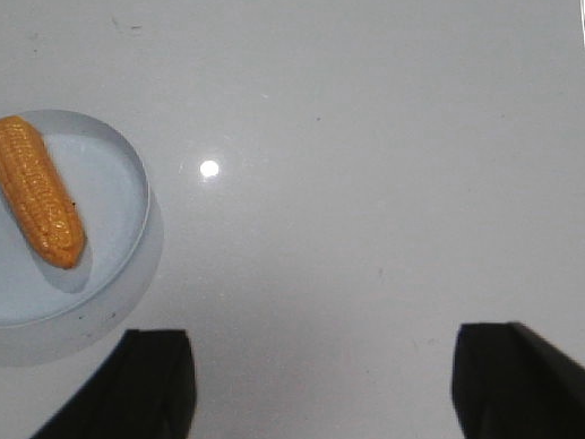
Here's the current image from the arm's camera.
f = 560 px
### From the camera's point of view, how much farther is the surface at x=213, y=27 than the surface at x=522, y=257? Measure in mm.
Close to 107 mm.

### From the camera's point of view, how much farther is the surface at x=401, y=69 than the surface at x=208, y=233? Measure in mm.
Close to 70 mm.

### At what distance from the camera does the surface at x=95, y=161 appear? Measure in mm.
469 mm.

